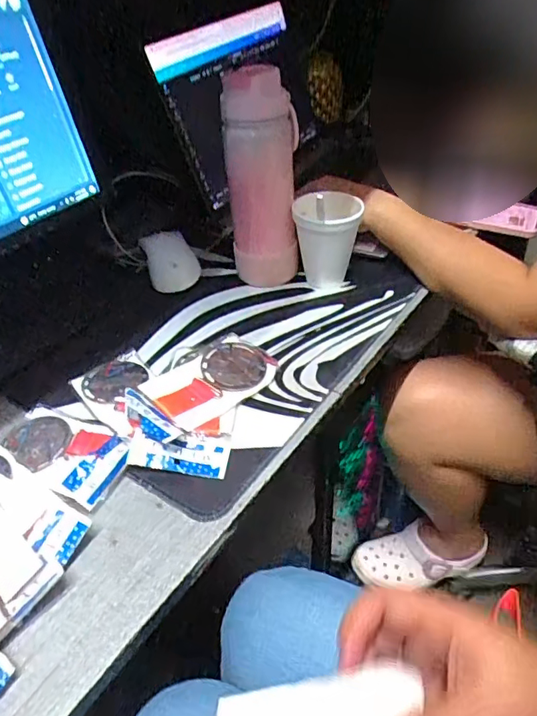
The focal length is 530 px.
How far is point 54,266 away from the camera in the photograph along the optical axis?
23.93 inches

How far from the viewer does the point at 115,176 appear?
0.705m

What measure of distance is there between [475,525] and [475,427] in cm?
30.4

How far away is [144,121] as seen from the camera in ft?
2.229

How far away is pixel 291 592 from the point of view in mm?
439

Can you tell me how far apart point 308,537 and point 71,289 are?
1.516ft

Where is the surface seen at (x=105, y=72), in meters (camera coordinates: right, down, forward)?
(-0.192, -0.337, 0.627)

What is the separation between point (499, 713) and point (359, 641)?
7.1 centimetres

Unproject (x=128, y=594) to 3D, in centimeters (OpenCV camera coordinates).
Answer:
(-9.5, 16.0, 36.0)

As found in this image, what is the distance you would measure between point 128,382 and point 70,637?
235mm

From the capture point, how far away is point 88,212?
2.284 ft

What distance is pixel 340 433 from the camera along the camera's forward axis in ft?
2.432

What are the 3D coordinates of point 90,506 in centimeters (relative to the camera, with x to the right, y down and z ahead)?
(-13.7, 11.5, 41.1)

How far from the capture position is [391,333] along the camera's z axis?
22.07 inches

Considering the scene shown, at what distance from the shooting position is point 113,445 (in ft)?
1.460

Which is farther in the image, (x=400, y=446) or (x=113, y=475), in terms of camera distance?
(x=400, y=446)

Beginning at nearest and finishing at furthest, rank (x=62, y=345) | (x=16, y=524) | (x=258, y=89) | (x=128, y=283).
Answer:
(x=16, y=524) < (x=258, y=89) < (x=62, y=345) < (x=128, y=283)

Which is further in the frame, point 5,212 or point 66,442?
point 5,212

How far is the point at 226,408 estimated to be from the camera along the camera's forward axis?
0.484 m

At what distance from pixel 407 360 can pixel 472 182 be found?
1.243 feet

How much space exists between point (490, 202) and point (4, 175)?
82.8cm

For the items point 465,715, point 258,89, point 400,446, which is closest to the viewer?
point 465,715

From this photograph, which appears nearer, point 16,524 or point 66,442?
point 16,524
